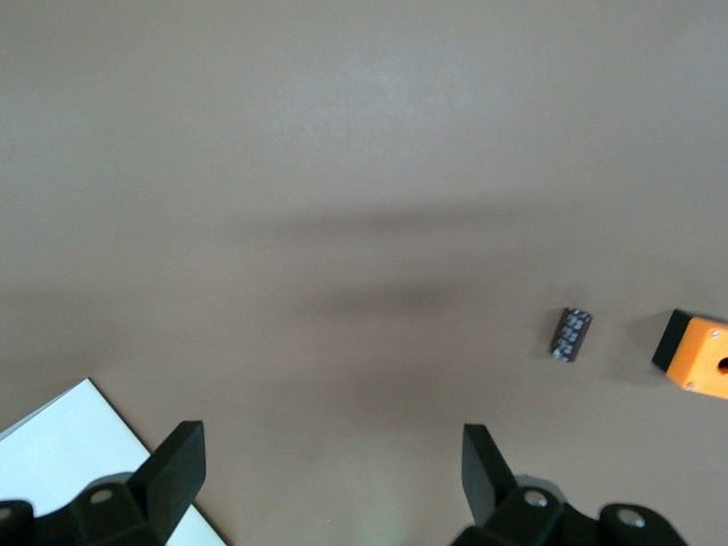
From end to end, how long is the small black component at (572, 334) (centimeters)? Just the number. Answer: 6.7
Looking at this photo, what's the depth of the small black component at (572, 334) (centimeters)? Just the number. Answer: 52.7
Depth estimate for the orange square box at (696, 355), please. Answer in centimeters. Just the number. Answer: 49.1
